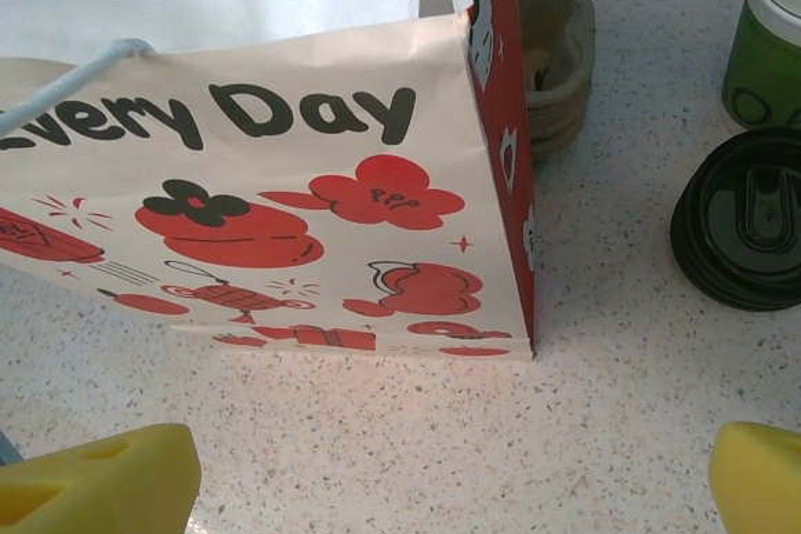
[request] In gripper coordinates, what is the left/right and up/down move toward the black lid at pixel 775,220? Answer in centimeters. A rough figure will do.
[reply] It's 18 cm right and 4 cm down in the gripper's frame.
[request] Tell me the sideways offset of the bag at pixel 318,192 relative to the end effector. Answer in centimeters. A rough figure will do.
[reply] 4 cm left, more or less.
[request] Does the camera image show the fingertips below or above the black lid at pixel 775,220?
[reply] The fingertips appear below the black lid at pixel 775,220 in the camera image.
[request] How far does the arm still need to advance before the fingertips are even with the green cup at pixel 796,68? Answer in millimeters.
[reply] The green cup at pixel 796,68: 228 mm.
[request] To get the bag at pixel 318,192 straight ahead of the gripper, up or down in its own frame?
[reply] To aim directly at the bag at pixel 318,192, the end effector must shift, in its own frame, up.
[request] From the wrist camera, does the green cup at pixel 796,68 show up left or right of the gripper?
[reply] For the green cup at pixel 796,68, it's right.
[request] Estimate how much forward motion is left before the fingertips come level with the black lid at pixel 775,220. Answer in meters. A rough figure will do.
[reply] 0.20 m in the pointing direction.
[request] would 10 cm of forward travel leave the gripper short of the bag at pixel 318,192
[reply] No
